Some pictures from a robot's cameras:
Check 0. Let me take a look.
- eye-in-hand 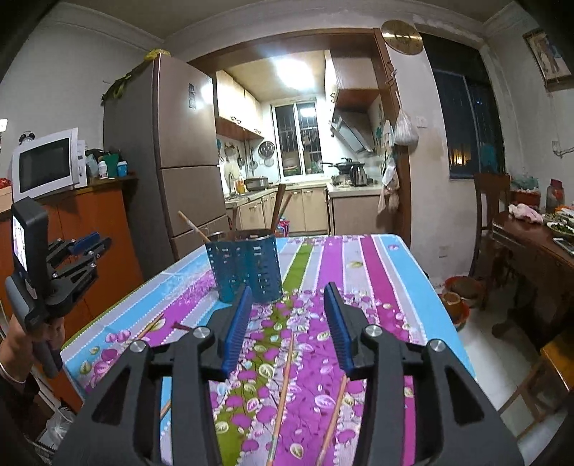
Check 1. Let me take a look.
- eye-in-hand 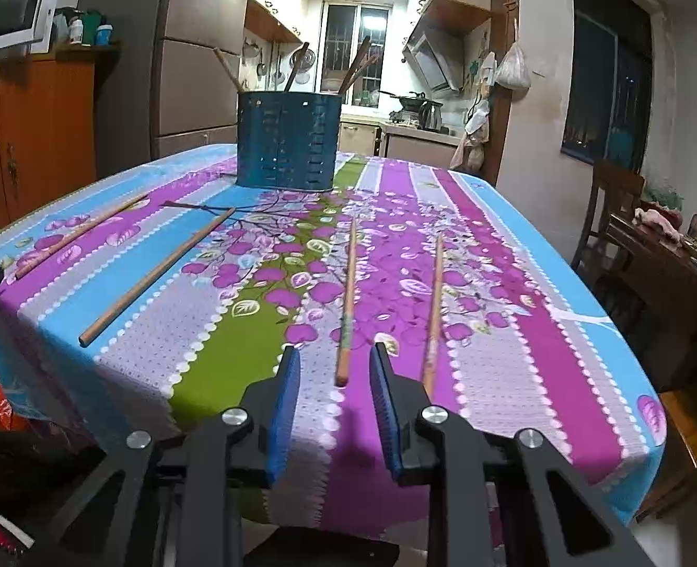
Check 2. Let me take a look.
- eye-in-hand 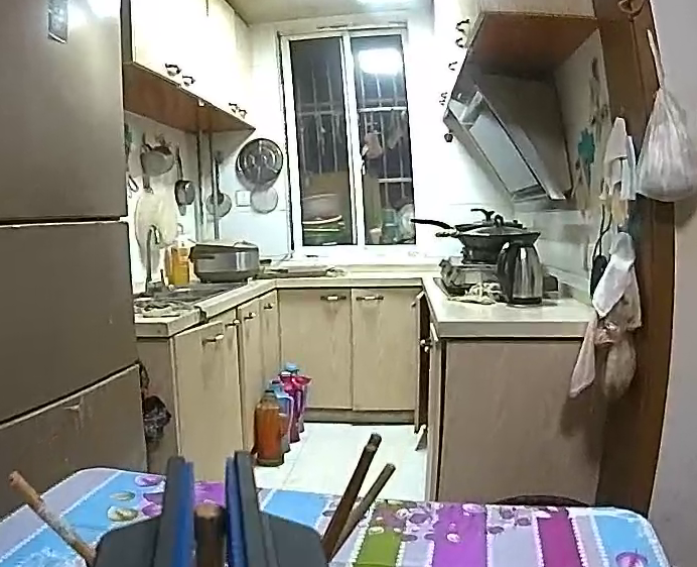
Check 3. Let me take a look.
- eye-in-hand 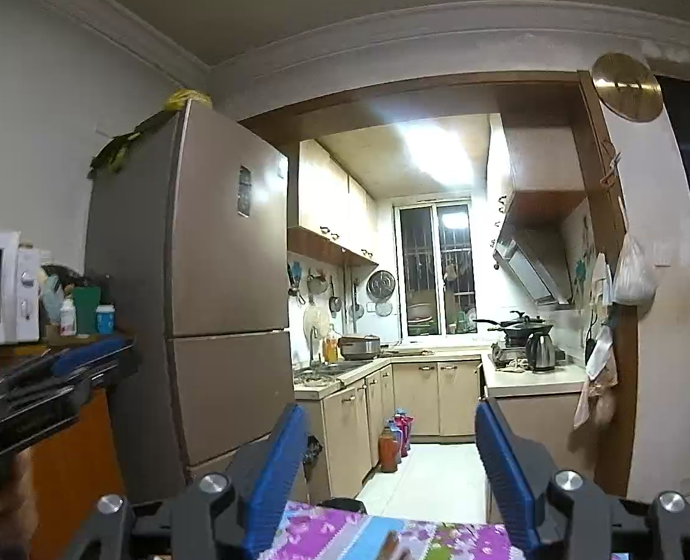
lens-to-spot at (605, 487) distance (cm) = 112.7
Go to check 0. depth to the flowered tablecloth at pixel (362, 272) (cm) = 51.0
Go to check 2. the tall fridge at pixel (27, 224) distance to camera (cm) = 100.8
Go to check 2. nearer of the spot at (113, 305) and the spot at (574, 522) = spot at (574, 522)
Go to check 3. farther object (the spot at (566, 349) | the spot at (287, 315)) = spot at (566, 349)
